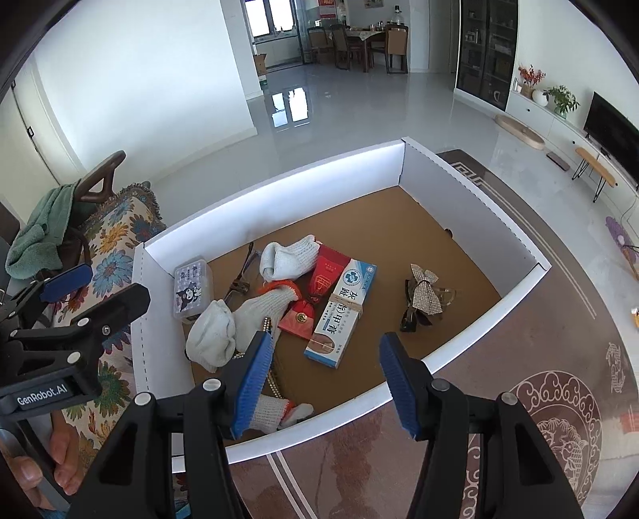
the white knitted glove located at (x=280, y=262) width estimate - 4.3 cm.
camera range to the white knitted glove located at (x=280, y=262) - 29.8 cm.
the white cardboard container located at (x=507, y=256) camera range - 26.8 cm.
